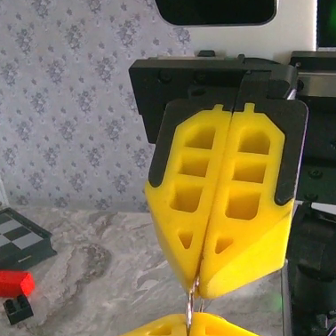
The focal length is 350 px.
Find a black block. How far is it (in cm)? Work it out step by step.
Position in the image: (18, 308)
Edges: (14, 299), (22, 320)
Size in the image = sqrt((22 - 14)**2 + (320 - 299)**2) = 22 px
Physical size ~ 3.2 cm
Distance from the camera = focal length * physical size / size in the image = 350 * 3.2 / 22 = 50.9 cm
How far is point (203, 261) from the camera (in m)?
0.107
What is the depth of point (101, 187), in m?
0.859
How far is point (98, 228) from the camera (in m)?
0.713
